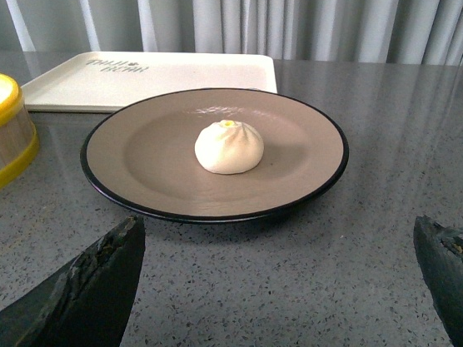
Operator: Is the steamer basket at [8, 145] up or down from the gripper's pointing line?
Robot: Down
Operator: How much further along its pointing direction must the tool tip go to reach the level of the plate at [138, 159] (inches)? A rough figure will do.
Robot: About 7 in
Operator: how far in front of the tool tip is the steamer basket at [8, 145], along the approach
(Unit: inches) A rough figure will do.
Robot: About 8 in
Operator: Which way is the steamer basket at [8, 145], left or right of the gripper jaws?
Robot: Left
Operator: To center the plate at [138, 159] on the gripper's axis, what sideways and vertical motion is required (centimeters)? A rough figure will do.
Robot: Left 10 cm / down 8 cm
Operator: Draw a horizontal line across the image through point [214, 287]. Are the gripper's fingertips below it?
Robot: No
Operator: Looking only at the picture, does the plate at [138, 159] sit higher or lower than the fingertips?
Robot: Higher
